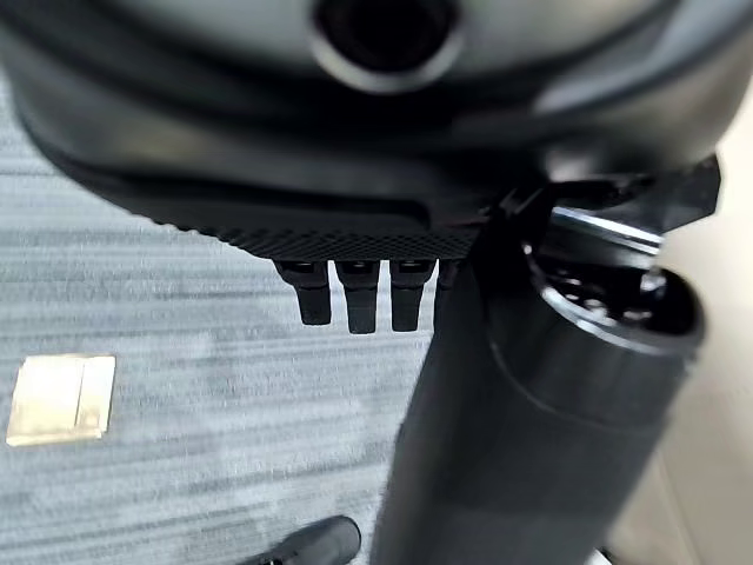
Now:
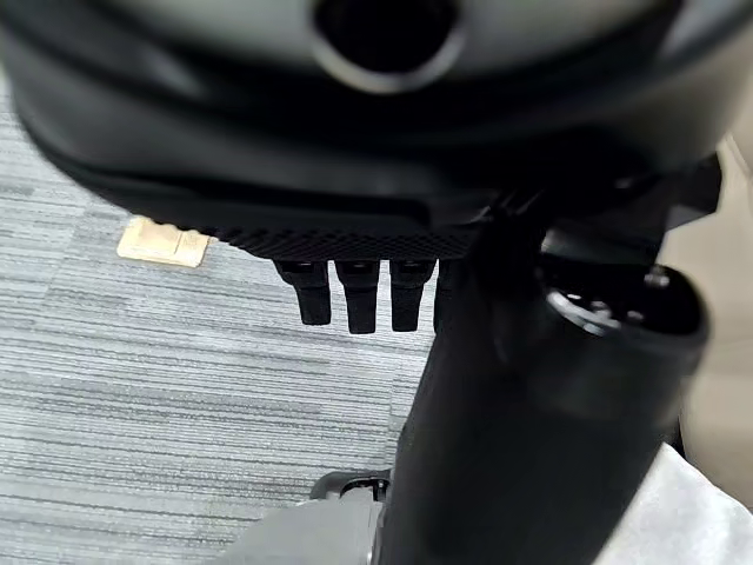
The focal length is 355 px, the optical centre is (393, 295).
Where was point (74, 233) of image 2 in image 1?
out of view
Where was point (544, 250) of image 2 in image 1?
moved
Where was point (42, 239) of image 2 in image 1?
out of view
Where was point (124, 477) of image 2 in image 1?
out of view
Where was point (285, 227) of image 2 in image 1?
on the gripper
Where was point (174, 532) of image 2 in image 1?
out of view
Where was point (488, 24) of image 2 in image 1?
on the gripper
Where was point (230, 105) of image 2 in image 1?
on the gripper
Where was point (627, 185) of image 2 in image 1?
on the gripper
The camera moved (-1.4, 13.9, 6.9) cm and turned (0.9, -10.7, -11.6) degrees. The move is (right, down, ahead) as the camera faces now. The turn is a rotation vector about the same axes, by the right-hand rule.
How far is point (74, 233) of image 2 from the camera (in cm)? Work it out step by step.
Match in image 1: out of view, so can't triangulate
Estimated depth ≈ 67.3 cm
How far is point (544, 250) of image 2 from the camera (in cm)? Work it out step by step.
Match in image 1: it moved, so can't triangulate
Estimated depth ≈ 6.9 cm
